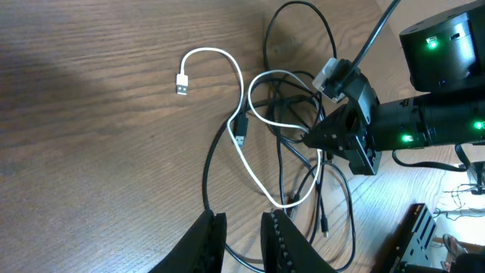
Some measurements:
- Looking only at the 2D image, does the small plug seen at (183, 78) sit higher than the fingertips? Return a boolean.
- True
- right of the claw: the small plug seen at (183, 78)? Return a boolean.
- False
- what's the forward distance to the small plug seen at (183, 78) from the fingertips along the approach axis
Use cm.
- About 24.8 cm
